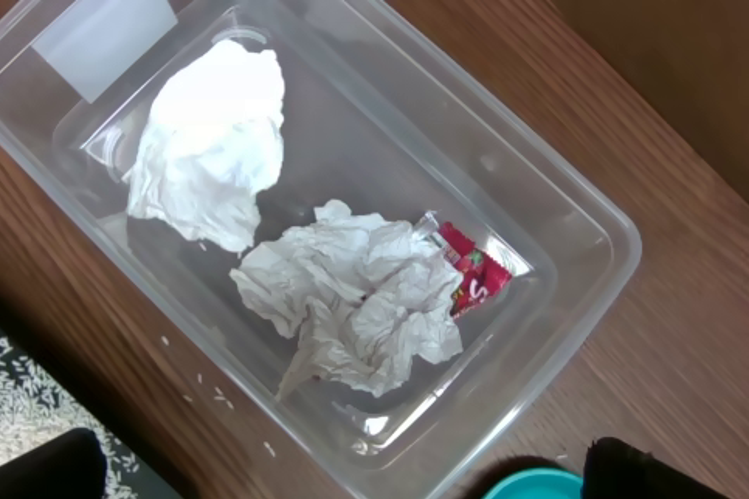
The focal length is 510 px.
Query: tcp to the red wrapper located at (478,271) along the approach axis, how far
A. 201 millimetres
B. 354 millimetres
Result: A
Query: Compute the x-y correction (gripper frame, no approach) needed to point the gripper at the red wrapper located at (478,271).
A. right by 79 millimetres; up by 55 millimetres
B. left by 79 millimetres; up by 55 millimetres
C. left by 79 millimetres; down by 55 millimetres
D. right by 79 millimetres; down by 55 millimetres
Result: D
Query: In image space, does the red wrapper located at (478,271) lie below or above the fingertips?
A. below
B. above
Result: B
